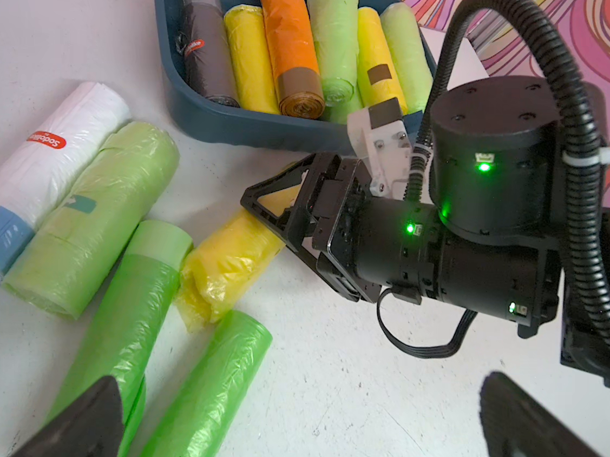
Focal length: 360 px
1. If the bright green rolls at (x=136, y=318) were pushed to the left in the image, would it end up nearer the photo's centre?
no
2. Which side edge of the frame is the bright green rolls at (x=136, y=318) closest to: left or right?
left
